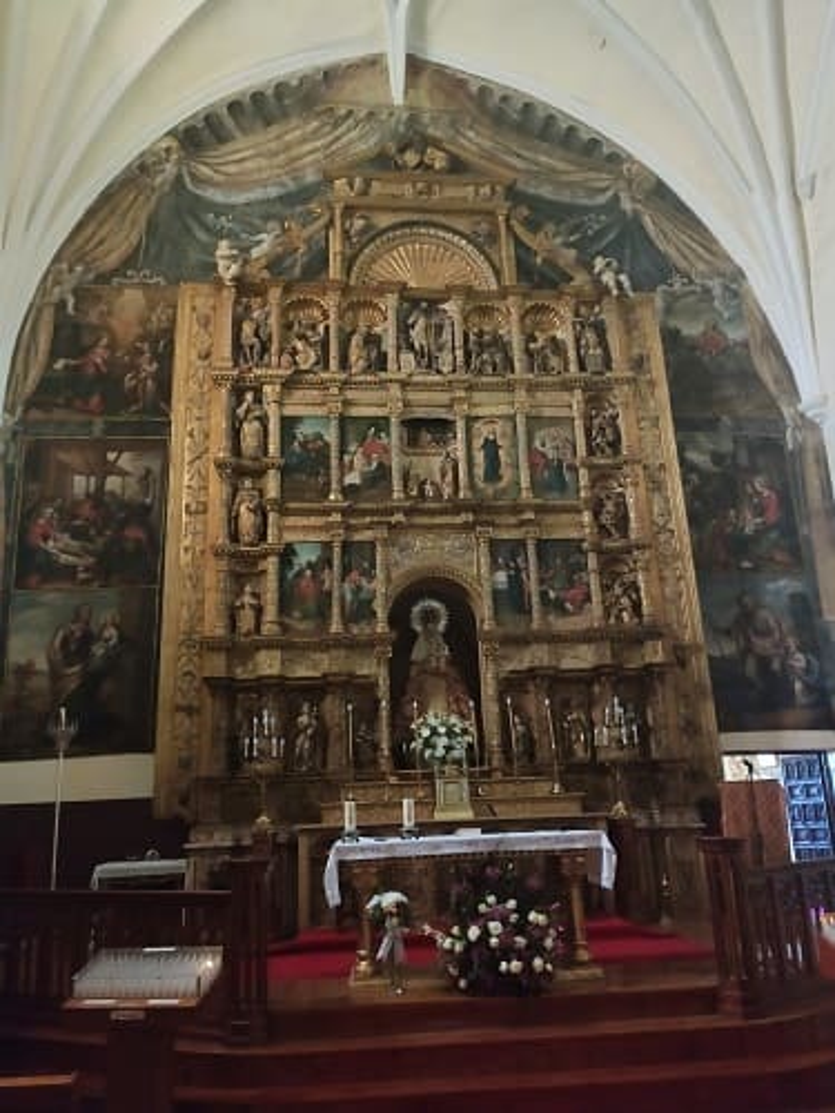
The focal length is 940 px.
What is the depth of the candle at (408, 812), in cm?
849.2
